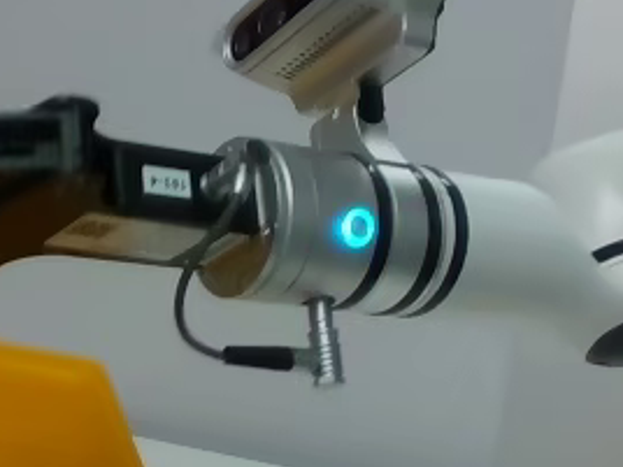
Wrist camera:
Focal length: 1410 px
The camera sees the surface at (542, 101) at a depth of 91.3 centimetres.
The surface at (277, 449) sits 95.0 centimetres from the camera.
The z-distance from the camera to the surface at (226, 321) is 94.7 centimetres.
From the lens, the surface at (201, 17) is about 93.0 centimetres away.
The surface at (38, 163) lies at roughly 40.1 centimetres from the camera.
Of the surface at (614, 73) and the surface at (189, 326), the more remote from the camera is the surface at (614, 73).
